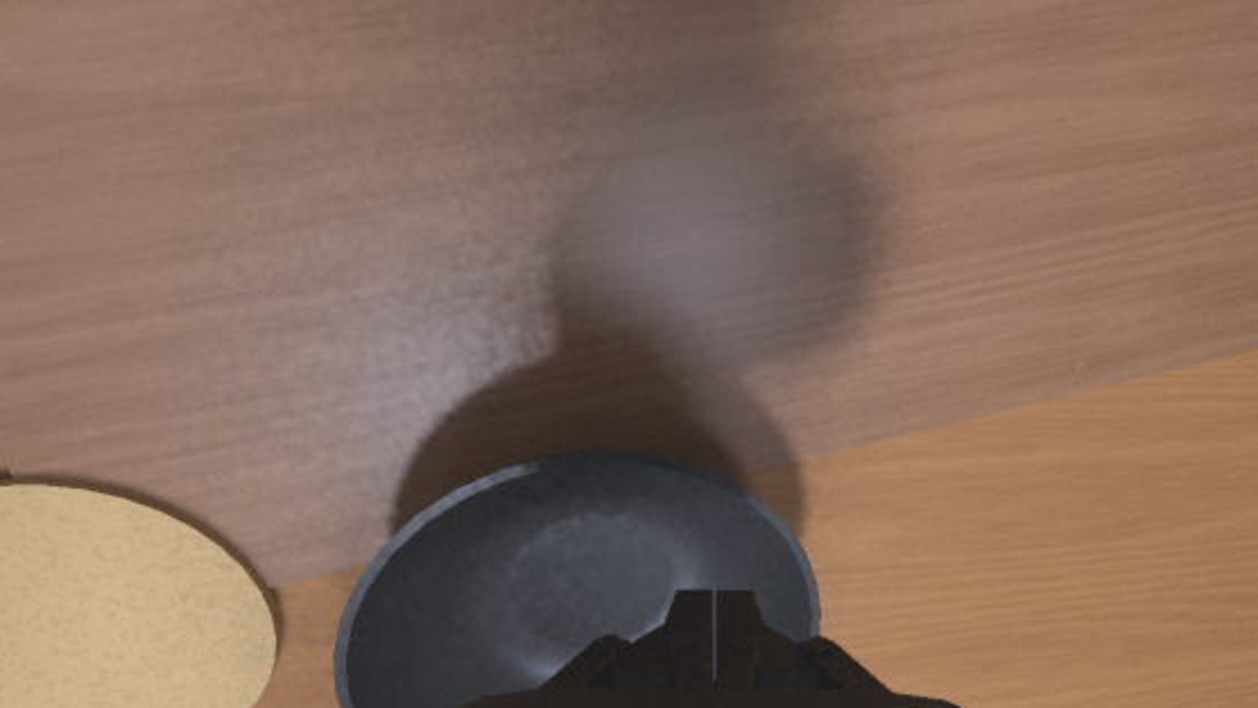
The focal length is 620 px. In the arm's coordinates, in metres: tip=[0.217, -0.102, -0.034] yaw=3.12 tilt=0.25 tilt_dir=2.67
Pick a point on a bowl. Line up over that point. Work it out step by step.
Bowl: at (550, 582)
Going straight down, the gripper lands at: (675, 486)
Offset right in the image ≈ -0.042 m
Offset up in the image ≈ -0.038 m
Image right, in the arm's axes = (cos(yaw), sin(yaw)) = (cos(3.12), sin(3.12)) = (-1.000, 0.022)
Image up, in the arm's axes = (-sin(yaw), cos(yaw)) = (-0.022, -1.000)
Move = offset right * image right + offset up * image up = -0.042 * (-1.000, 0.022) + (-0.038) * (-0.022, -1.000) = (0.043, 0.037) m
Goal = tip + move = (0.217, -0.102) + (0.043, 0.037) = (0.260, -0.065) m
Distance to move = sqrt(0.043^2 + 0.037^2) = 0.057 m
Lined up to begin with (within 0.02 m)? 0.057 >= 0.02, so no
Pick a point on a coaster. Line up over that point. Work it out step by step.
Coaster: at (116, 627)
Going straight down, the gripper lands at: (675, 486)
Offset right in the image ≈ -0.167 m
Offset up in the image ≈ -0.034 m
Image right, in the arm's axes = (cos(yaw), sin(yaw)) = (cos(3.12), sin(3.12)) = (-1.000, 0.022)
Image up, in the arm's axes = (-sin(yaw), cos(yaw)) = (-0.022, -1.000)
Move = offset right * image right + offset up * image up = -0.167 * (-1.000, 0.022) + (-0.034) * (-0.022, -1.000) = (0.168, 0.030) m
Goal = tip + move = (0.217, -0.102) + (0.168, 0.030) = (0.385, -0.072) m
Distance to move = sqrt(0.168^2 + 0.030^2) = 0.171 m
Lined up to begin with (within 0.02 m)? 0.171 >= 0.02, so no
